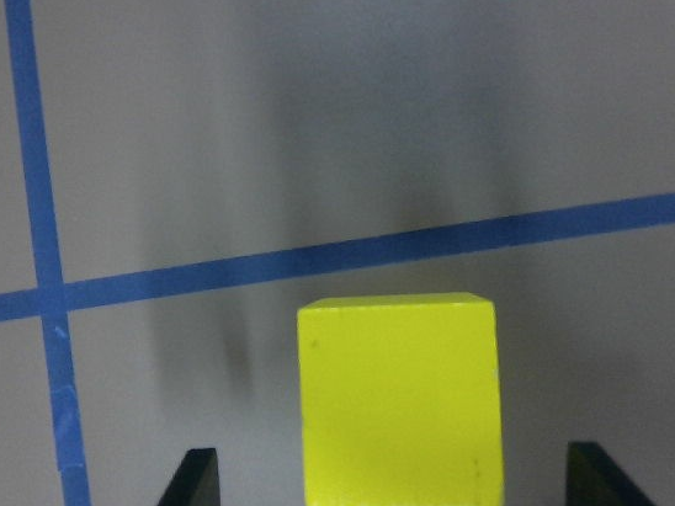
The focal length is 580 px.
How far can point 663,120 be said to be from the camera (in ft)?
0.631

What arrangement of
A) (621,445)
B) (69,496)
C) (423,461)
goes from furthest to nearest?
(69,496) > (621,445) > (423,461)

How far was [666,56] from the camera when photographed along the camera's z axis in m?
0.192

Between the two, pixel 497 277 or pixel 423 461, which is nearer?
pixel 423 461

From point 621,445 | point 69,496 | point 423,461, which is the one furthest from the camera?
point 69,496

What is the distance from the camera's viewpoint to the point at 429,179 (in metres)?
0.202

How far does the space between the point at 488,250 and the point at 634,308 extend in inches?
2.09

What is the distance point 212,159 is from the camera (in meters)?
0.210

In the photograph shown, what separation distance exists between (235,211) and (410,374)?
93mm

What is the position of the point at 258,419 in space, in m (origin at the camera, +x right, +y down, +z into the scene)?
(-0.029, 0.060, 0.209)

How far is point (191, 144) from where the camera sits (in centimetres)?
21.1

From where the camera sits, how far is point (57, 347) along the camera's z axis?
0.217m

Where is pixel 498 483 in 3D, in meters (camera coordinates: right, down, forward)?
(0.042, 0.060, 0.148)

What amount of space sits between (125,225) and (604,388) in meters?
0.180

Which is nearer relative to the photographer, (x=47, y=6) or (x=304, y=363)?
(x=304, y=363)

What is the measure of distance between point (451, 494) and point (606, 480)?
43 millimetres

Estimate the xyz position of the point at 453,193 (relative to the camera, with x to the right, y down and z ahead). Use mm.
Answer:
(41, -21, 201)

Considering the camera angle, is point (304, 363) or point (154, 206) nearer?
point (304, 363)

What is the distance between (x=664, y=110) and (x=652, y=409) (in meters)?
0.102

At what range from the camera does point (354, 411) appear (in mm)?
154

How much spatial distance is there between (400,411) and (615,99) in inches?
5.11

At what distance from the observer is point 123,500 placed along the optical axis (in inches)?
8.45

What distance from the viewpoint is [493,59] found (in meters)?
0.199
